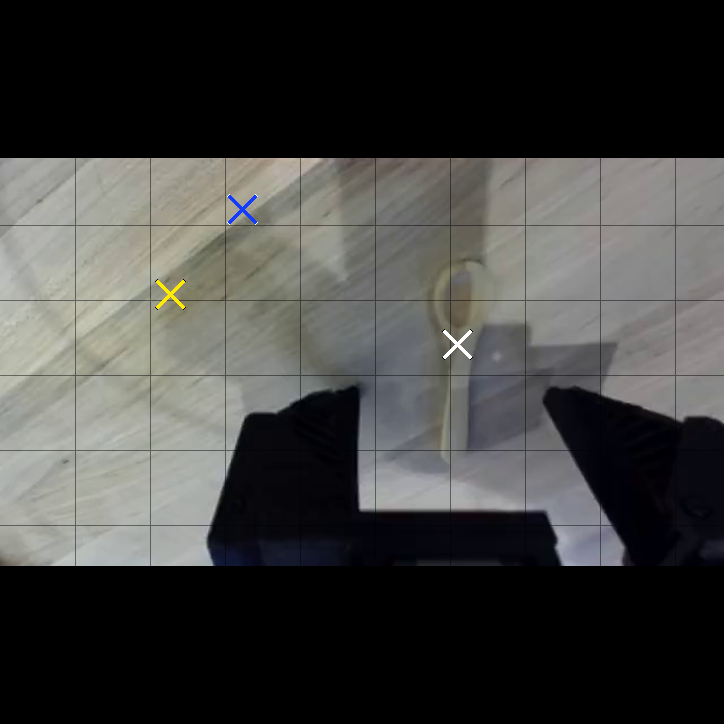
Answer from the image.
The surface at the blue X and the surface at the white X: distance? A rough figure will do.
11 centimeters.
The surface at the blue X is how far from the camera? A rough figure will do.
16 centimeters.
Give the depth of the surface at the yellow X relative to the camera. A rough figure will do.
18 centimeters.
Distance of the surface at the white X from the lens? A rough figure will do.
19 centimeters.
